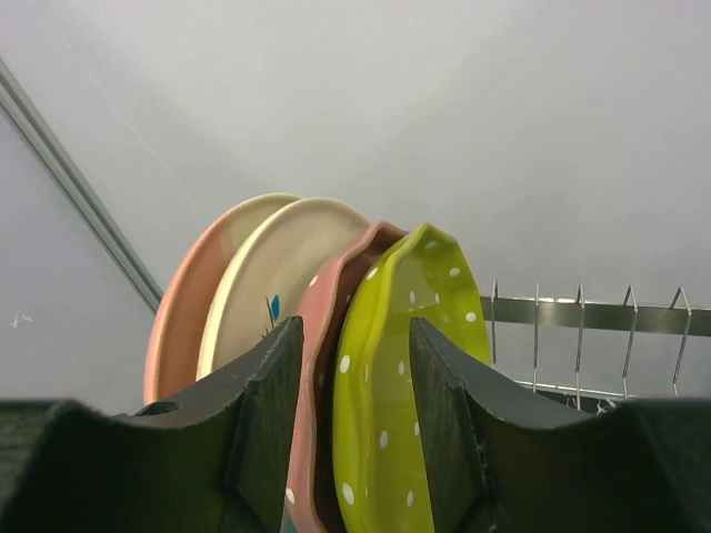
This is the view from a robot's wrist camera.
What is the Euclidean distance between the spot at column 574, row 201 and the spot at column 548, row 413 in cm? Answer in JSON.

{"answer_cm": 43.1}

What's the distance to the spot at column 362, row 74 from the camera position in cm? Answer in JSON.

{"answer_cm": 42.9}

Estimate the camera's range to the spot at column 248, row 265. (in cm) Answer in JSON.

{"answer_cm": 19.6}

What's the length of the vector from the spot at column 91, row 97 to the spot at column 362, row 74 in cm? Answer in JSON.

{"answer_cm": 38.3}

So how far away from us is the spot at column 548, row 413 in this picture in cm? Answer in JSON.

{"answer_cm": 6.8}

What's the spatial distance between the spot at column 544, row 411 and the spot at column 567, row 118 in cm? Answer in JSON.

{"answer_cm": 39.4}

